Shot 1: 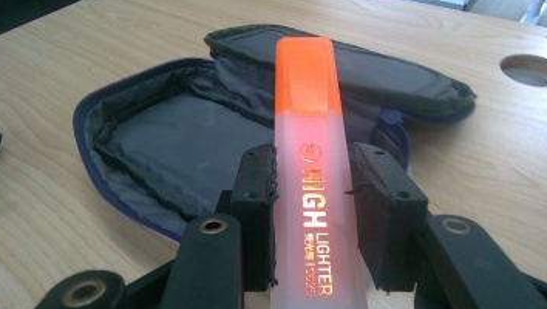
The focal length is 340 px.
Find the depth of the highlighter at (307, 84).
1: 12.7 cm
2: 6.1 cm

1

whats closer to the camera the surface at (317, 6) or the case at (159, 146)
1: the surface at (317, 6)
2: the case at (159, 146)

2

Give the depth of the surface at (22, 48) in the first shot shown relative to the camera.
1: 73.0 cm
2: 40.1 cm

2

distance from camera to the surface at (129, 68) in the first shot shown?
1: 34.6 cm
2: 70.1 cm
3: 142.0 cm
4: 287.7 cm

1

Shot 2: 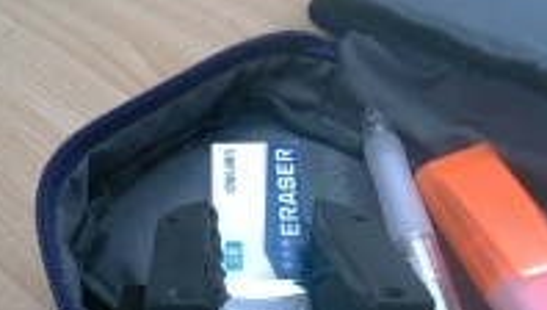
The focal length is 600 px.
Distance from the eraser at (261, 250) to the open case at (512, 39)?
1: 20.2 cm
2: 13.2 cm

2

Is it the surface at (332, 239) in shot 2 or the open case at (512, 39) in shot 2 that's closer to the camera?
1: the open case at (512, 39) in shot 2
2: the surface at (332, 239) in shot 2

2

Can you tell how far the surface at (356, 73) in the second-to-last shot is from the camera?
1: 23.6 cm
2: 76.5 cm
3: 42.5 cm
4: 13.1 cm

1

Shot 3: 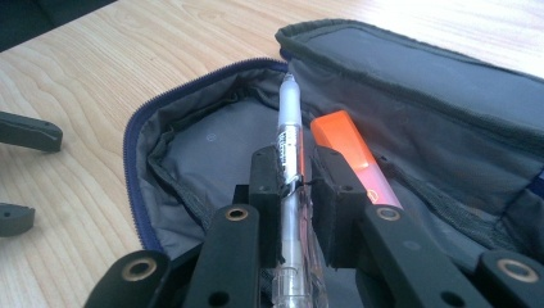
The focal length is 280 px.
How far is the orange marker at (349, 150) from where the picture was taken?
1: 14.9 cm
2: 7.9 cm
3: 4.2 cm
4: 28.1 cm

1

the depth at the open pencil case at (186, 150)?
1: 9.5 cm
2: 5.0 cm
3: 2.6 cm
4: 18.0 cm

4

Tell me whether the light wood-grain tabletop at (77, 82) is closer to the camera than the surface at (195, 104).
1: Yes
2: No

2

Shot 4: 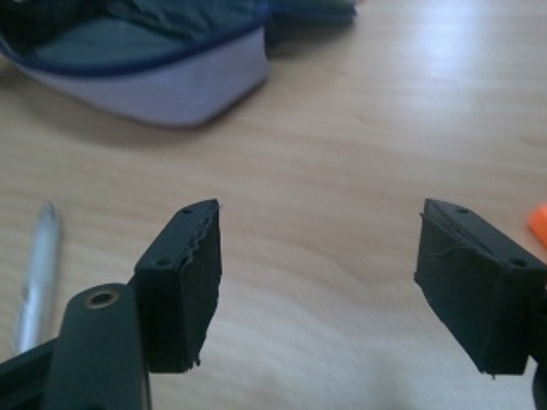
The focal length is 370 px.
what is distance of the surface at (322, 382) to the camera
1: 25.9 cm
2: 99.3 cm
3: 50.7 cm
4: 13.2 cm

4

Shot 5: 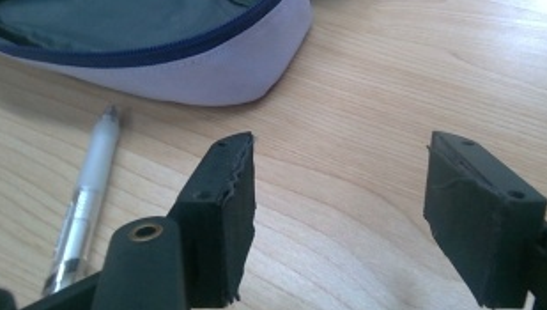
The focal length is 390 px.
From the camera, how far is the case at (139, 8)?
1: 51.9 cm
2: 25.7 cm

2

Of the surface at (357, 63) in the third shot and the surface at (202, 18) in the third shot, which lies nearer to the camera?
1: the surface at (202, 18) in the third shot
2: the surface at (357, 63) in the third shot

2

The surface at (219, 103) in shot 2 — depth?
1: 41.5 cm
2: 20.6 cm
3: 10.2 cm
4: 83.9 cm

2

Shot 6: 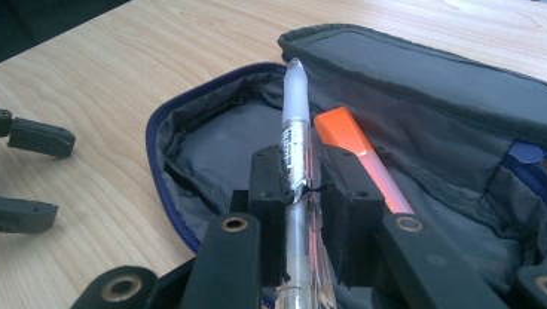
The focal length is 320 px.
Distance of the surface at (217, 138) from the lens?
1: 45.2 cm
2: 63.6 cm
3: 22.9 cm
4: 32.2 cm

3

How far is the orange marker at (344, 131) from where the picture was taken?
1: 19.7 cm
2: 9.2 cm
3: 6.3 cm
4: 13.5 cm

1

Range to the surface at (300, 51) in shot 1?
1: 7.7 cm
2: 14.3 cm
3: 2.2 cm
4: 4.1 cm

2

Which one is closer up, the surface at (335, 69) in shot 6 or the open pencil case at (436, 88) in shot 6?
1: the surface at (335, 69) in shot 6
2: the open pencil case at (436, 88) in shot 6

2

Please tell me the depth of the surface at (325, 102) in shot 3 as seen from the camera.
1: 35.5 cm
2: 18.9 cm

2

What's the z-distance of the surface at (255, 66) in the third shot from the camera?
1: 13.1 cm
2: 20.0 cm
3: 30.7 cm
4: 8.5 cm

2

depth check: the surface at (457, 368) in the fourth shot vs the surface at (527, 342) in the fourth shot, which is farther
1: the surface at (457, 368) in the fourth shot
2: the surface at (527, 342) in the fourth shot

1

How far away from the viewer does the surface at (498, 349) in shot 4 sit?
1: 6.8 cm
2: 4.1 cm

1

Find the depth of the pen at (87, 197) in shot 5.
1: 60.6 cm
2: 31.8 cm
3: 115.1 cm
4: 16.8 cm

4

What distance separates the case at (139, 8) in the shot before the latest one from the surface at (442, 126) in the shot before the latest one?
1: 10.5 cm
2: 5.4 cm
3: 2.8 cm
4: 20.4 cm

4

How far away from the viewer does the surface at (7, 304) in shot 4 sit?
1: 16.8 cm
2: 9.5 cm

1

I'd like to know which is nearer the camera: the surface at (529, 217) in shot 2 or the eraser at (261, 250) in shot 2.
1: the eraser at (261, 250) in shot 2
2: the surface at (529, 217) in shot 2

1

